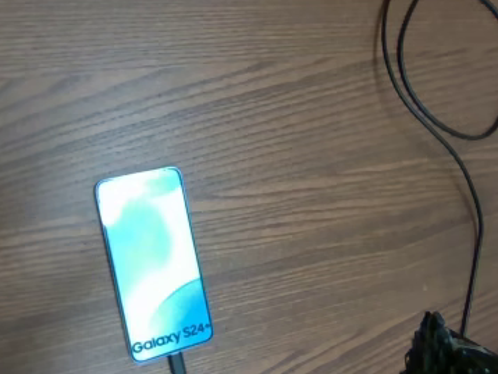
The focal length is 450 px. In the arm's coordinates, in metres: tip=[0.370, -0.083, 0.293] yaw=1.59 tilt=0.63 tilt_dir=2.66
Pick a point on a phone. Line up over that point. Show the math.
Phone: at (142, 198)
Where the gripper would land: (83, 254)
Gap right in the picture: about 0.047 m
Gap up in the picture: about 0.048 m
Picture right, in the arm's axes = (cos(yaw), sin(yaw)) = (cos(1.59), sin(1.59)) = (-0.019, 1.000)
Picture up, in the arm's axes = (-sin(yaw), cos(yaw)) = (-1.000, -0.019)
Move = gap right * picture right + gap up * picture up = 0.047 * (-0.019, 1.000) + 0.048 * (-1.000, -0.019) = (-0.049, 0.046) m
New position = tip + move = (0.370, -0.083) + (-0.049, 0.046) = (0.321, -0.037) m
Distance to move = sqrt((-0.049)^2 + 0.046^2) = 0.067 m
Lined up already (within 0.02 m)? 0.067 >= 0.02, so no
